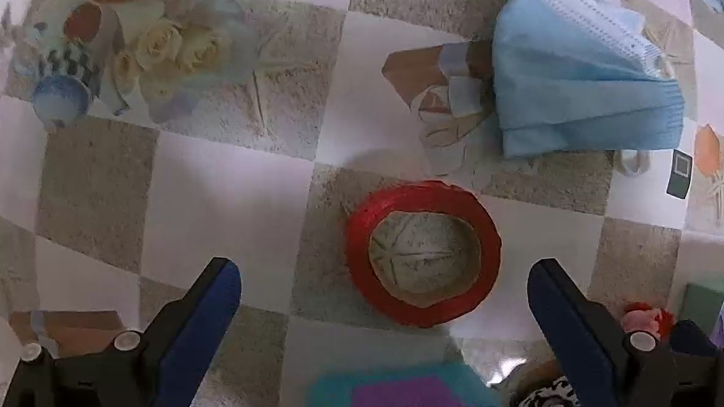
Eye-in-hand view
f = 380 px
- Estimate depth: the blue face mask. I need it in centimeters. Return JSON.
- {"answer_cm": 12.9}
- Give me the direct distance from the red tape roll seen at <422, 197> to the blue face mask seen at <576, 72>. I need it in centimeters. Return JSON.
- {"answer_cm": 7.6}
- Would the red tape roll make it through a 10 centimetres-wide passage? Return JSON.
- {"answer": true}
